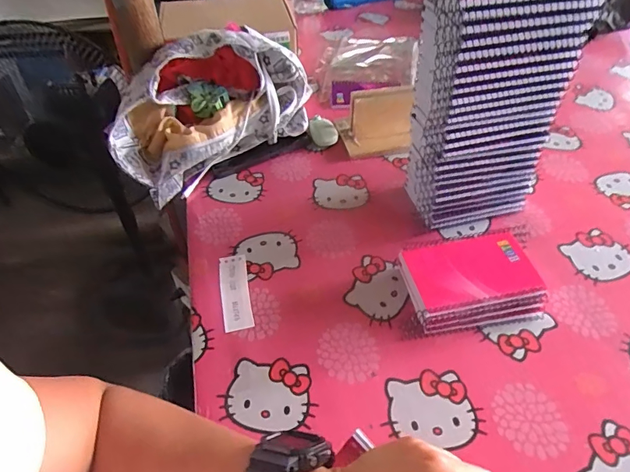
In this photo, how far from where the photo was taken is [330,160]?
68.5 cm

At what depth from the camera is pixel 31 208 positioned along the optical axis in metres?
1.813

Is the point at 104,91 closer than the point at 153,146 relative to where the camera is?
No

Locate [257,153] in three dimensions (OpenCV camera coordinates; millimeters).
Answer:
(-89, -129, 676)

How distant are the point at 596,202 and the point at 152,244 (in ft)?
4.766

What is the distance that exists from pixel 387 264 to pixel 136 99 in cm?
40.7

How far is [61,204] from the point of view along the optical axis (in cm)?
184.4

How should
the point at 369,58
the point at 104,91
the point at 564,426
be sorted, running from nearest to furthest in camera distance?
the point at 564,426
the point at 369,58
the point at 104,91

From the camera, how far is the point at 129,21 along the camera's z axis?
2.093ft

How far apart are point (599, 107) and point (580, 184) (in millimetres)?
244

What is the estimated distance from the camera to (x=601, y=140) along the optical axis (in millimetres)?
701

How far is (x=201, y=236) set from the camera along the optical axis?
0.574 m

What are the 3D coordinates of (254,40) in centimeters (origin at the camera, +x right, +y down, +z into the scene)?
(-8.9, -29.0, 64.4)

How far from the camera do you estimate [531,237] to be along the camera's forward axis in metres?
0.555

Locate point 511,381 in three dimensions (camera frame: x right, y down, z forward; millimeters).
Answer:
(192, 143, 428)

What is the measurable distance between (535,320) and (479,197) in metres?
0.163

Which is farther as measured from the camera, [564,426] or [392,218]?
[392,218]

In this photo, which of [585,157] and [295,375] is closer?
[295,375]

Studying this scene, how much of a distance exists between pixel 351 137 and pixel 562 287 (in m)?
0.373

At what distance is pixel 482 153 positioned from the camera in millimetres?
498

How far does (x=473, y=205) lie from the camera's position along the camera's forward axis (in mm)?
554

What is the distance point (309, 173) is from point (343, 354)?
29.4 centimetres

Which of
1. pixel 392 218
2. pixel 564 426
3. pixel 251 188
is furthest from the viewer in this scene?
pixel 251 188
